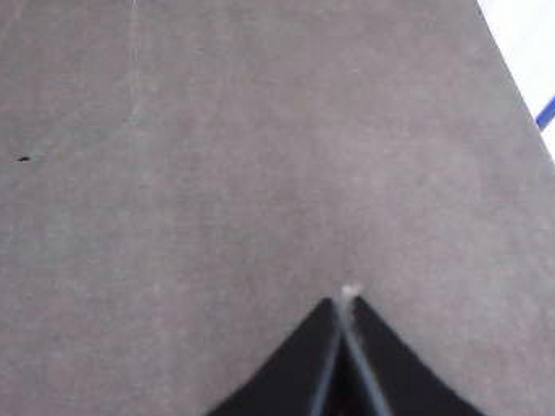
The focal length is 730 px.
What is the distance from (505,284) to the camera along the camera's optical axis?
473 millimetres

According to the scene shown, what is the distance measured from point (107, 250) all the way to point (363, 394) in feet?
1.062

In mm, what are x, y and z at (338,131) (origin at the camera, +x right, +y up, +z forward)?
(42, 53, 501)

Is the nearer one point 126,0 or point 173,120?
point 173,120

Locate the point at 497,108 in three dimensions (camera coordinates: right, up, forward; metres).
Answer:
(0.175, 0.079, 0.562)

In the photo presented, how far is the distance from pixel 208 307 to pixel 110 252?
6.1 cm

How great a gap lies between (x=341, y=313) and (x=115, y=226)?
0.304 m

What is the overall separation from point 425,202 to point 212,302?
0.552ft

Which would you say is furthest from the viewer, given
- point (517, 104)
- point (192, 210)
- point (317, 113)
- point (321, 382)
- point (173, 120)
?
point (517, 104)

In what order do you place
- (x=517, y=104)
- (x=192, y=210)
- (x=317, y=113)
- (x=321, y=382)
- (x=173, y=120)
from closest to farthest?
1. (x=321, y=382)
2. (x=192, y=210)
3. (x=173, y=120)
4. (x=317, y=113)
5. (x=517, y=104)

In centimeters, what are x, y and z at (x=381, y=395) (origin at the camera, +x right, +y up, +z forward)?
(1.3, -2.4, 9.3)

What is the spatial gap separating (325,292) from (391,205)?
85 mm

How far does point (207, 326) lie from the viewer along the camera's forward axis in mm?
401

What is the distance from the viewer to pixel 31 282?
0.388 meters

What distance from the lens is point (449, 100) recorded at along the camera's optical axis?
0.550 metres

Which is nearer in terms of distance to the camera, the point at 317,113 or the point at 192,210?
the point at 192,210

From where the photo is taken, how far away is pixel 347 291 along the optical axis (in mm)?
432

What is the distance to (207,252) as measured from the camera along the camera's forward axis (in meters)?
0.424

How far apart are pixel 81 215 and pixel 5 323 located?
71 mm

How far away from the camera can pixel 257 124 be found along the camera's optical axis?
19.01 inches

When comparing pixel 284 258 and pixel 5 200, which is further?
pixel 284 258

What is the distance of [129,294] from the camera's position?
399 mm

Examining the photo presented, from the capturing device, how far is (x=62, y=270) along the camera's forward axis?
39.6 centimetres
